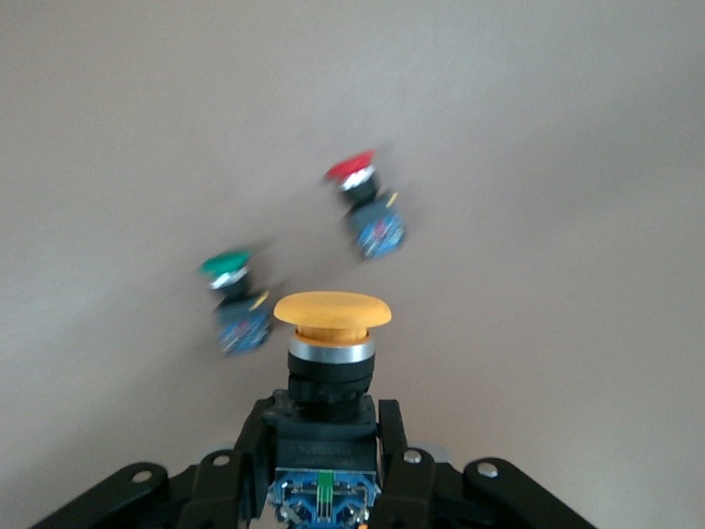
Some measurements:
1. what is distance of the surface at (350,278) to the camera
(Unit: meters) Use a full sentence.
From the lens, the surface at (350,278) is about 0.373 meters away.
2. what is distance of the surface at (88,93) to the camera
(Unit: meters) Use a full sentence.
From the lens, the surface at (88,93) is about 0.329 meters away.
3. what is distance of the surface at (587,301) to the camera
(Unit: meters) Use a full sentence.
From the lens, the surface at (587,301) is about 0.389 meters away.
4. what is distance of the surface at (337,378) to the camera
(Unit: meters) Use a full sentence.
From the lens, the surface at (337,378) is about 0.134 meters away.
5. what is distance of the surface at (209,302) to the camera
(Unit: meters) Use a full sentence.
From the lens, the surface at (209,302) is about 0.371 meters away.
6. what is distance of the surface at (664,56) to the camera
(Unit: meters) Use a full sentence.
From the lens, the surface at (664,56) is about 0.345 meters away.
